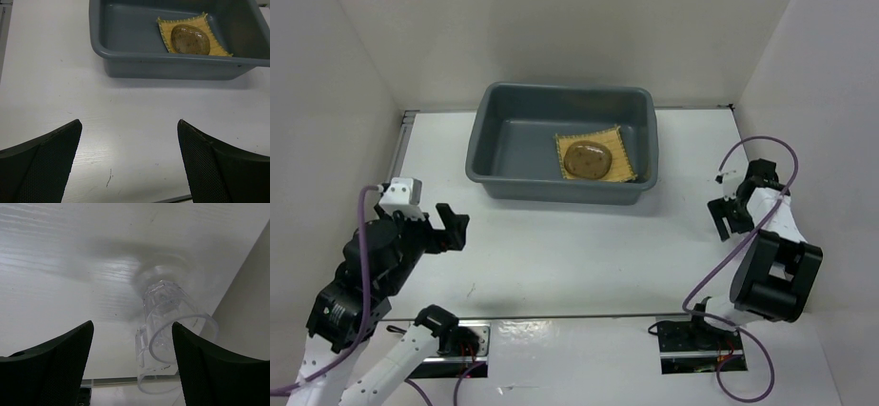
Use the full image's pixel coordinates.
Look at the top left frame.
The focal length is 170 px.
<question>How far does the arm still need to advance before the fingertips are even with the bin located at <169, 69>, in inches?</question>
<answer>10.8</answer>
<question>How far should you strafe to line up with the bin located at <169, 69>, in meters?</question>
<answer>right 0.096</answer>
